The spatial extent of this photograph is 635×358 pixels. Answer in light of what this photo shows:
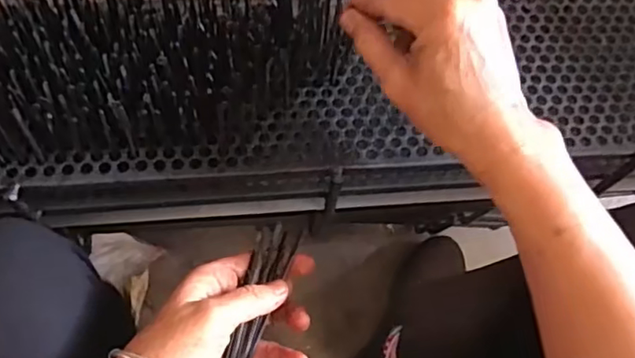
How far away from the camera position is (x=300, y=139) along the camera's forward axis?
1.322ft

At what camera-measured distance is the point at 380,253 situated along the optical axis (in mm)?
800

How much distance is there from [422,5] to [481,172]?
0.308 ft

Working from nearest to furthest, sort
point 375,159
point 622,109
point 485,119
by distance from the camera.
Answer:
point 485,119
point 375,159
point 622,109

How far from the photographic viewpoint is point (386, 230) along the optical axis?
80.5cm

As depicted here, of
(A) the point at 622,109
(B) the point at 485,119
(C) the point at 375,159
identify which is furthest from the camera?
(A) the point at 622,109

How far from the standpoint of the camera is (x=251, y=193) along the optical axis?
0.42 metres

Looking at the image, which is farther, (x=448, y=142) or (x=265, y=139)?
(x=265, y=139)

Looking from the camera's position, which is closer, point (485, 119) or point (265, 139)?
point (485, 119)

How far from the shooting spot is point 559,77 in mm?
447

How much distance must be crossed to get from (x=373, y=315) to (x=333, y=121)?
1.473 feet

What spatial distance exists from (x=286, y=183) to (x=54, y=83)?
0.17m

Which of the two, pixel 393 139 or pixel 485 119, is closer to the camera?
pixel 485 119

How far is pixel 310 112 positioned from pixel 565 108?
0.18m

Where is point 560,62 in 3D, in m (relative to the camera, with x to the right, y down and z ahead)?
(0.180, -0.084, 0.455)

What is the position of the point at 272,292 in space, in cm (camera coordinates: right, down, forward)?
(-2.8, 7.1, 34.6)

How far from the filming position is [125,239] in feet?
2.53

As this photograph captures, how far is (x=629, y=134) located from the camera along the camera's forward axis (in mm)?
431

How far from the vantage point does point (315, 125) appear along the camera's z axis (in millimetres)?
409

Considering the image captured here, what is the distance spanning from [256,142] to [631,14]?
1.041ft

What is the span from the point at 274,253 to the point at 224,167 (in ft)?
0.22

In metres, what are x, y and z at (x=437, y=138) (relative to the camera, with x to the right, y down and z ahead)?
(0.066, -0.021, 0.329)

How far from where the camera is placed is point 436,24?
311 millimetres
